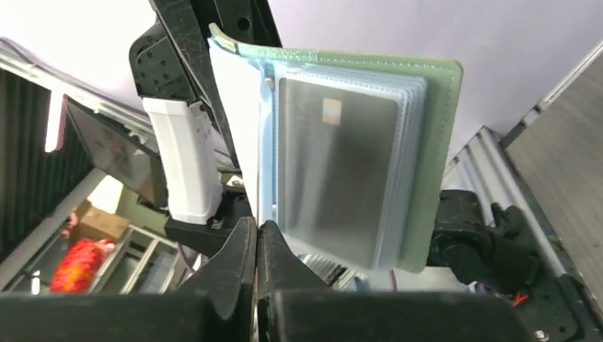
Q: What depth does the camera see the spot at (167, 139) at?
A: Measured from the camera, the spot at (167, 139) is 414 mm away.
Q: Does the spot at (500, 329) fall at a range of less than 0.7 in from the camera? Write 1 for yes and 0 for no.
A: 0
